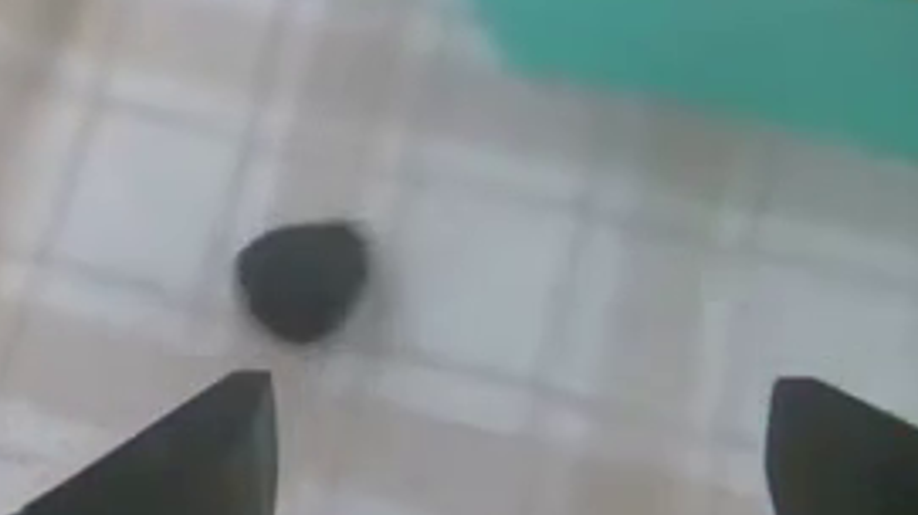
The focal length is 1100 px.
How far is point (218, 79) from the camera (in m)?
0.242
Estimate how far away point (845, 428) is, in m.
0.088
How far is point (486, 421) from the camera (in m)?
0.218
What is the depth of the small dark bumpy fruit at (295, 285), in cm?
22.9
